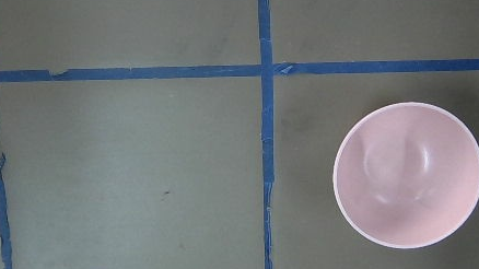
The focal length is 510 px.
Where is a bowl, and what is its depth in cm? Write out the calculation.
Position in the image: (409, 164)
Endpoints: (407, 103), (407, 247)
Span in pixels = 247 - 103 = 144 px
True span ≈ 11.6 cm
Distance = focal length · true span / span in pixels = 510 · 11.6 / 144 = 41.1 cm
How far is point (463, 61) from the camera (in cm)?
43.5
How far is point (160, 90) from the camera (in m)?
0.436
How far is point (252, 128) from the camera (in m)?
0.443
